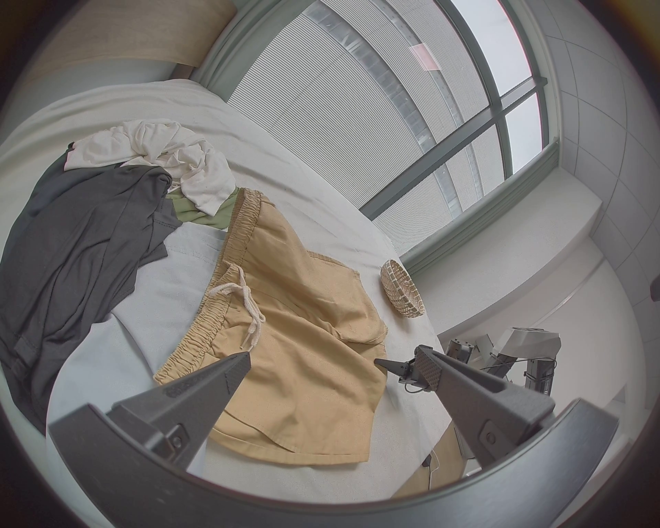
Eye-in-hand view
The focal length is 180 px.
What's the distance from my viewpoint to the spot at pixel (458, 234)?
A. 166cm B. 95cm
A
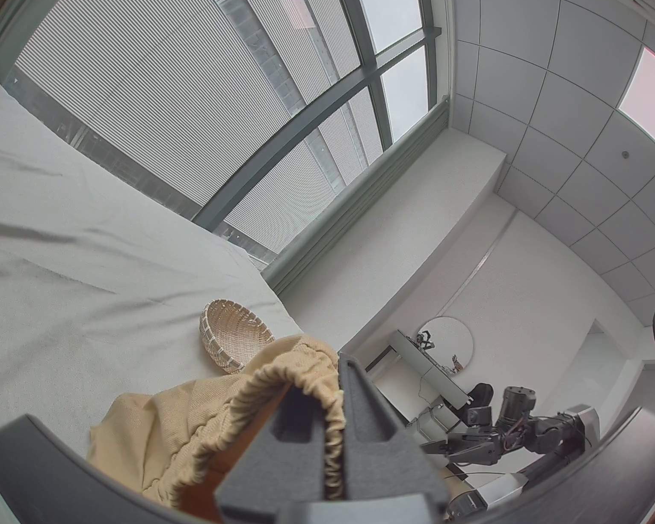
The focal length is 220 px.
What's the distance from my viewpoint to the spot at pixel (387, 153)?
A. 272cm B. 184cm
B
